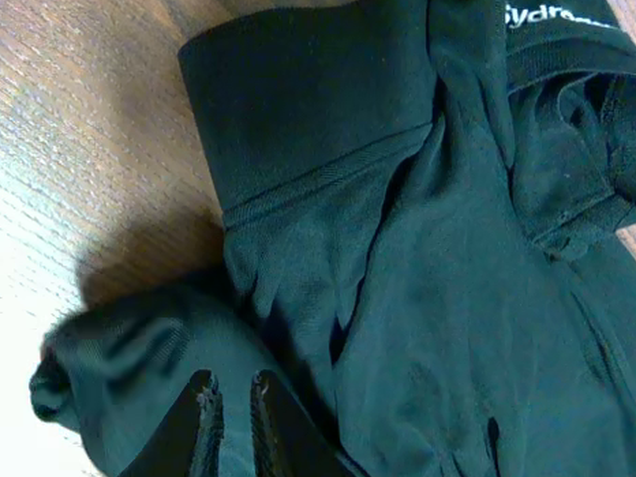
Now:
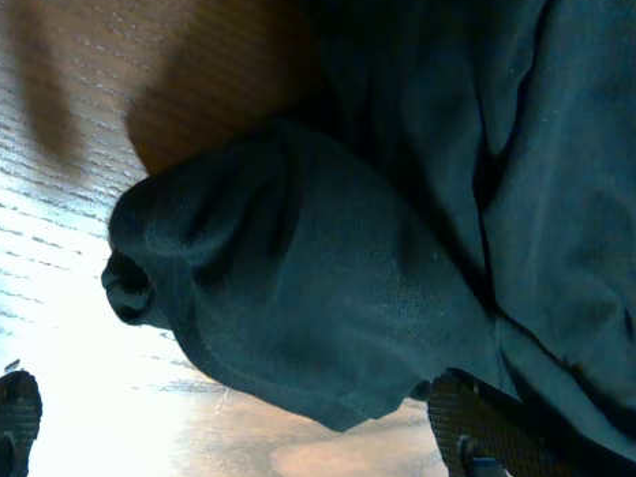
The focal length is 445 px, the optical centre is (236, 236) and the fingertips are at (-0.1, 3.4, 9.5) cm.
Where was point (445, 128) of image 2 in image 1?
[310, 302]
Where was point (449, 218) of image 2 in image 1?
[310, 368]
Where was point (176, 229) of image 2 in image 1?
[102, 348]
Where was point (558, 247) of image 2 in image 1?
[388, 403]
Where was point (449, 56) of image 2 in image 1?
[314, 258]
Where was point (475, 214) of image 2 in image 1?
[329, 367]
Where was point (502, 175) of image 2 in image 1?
[346, 343]
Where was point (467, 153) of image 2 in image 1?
[326, 321]
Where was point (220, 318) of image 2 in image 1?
[119, 419]
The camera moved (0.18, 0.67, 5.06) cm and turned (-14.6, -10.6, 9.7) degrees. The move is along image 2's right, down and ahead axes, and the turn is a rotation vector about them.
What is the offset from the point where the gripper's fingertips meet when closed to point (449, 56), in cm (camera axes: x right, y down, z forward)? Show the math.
Match in image 1: (314, 258)
Lens distortion: small
Without the rotation = (314, 258) rotated by (14.6, 10.6, -9.7) degrees = (399, 119)
Parallax in y = 119 - 56 = 63 px
Pixels from centre = 119 - 236 = -117 px
Depth = (focal length × move down - pixels from centre × move ahead) / parallax = (445 × 0.67 - (-117) × 5.06) / 63 = (298.15 - (-592.02)) / 63 = 890.17 / 63 = 14.1 cm
Right of the camera = (x - centre x) × depth / focal length = (449 - 236) × 14.1 / 445 = 6.7 cm
Down from the camera = (y - centre y) × depth / focal length = (56 - 236) × 14.1 / 445 = -5.7 cm
Offset = (right, down, depth) - fingertips = (6.7, -5.7, 14.1) - (-0.1, 3.4, 9.5) = (6.8, -9.1, 4.6) cm
Would closing now pinch that exact spot? no
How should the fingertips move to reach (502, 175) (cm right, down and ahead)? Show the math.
Match in image 1: (346, 343)
Lens distortion: small
Without the rotation = (346, 343) rotated by (14.6, 10.6, -9.7) degrees = (443, 203)
Parallax in x = 443 - 502 = -59 px
Pixels from centre = 443 - 236 = 207 px
Depth = (focal length × move right - pixels from centre × move ahead) / parallax = (445 × 0.18 - 207 × 5.06) / (-59) = (80.1 - 1047.42) / (-59) = -967.32 / (-59) = 16.4 cm
Right of the camera = (x - centre x) × depth / focal length = (502 - 236) × 16.4 / 445 = 9.8 cm
Down from the camera = (y - centre y) × depth / focal length = (175 - 236) × 16.4 / 445 = -2.2 cm
Offset = (right, down, depth) - fingertips = (9.8, -2.2, 16.4) - (-0.1, 3.4, 9.5) = (9.9, -5.6, 6.9) cm
Would closing now pinch that exact spot? no
